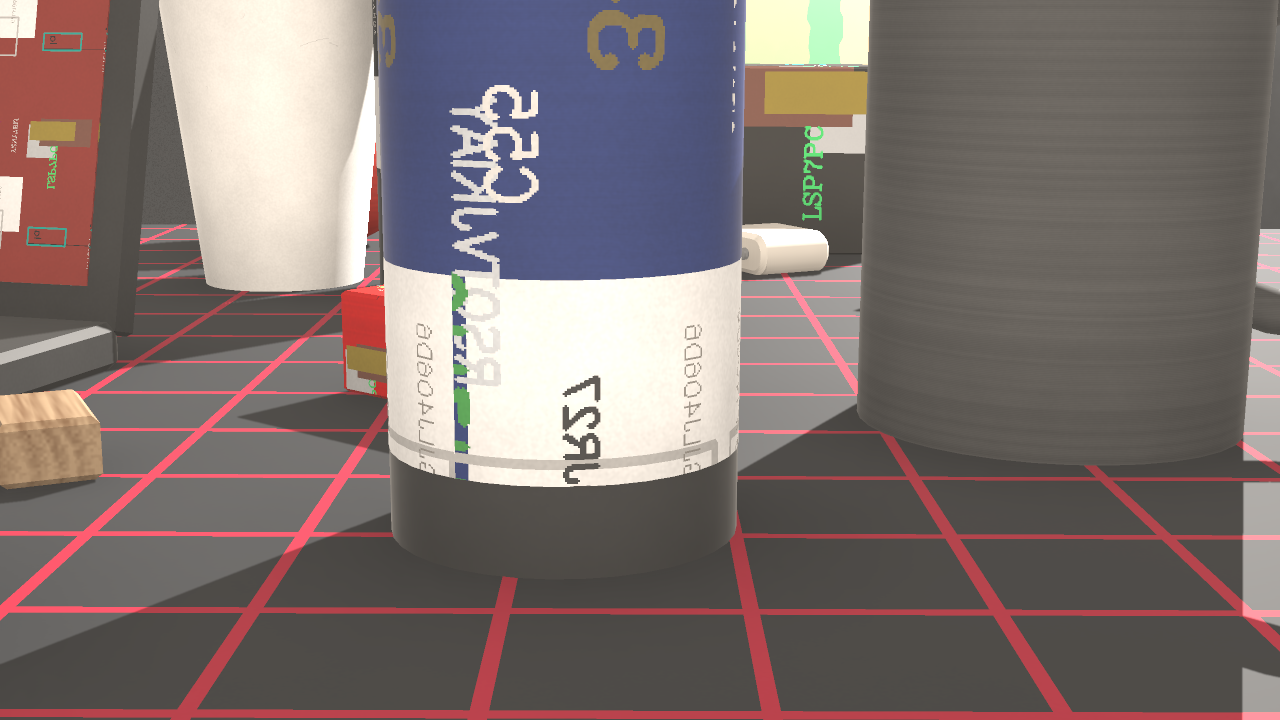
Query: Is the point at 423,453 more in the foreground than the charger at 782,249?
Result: yes
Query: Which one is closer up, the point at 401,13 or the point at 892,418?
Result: the point at 401,13
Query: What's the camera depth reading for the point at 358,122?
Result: ~53.1 cm
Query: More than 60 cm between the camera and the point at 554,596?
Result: no
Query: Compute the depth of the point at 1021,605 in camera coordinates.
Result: ~23.8 cm
